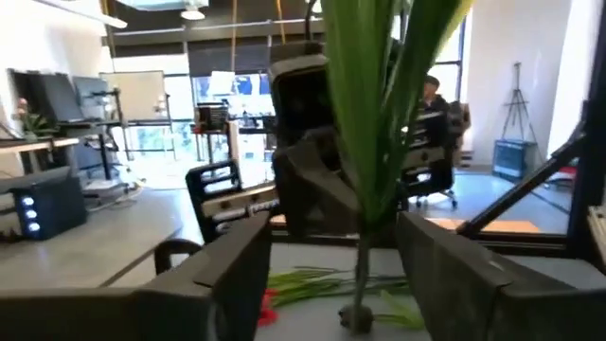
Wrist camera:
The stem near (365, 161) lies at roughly 0.12 m from the camera.
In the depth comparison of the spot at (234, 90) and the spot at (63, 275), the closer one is the spot at (63, 275).
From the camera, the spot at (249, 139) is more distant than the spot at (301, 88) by 3.86 m.
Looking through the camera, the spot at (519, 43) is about 4.21 m away.
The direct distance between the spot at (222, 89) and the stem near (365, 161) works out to 4.53 m.
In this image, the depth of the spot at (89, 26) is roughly 4.12 m.
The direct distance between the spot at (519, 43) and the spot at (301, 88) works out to 5.29 m.
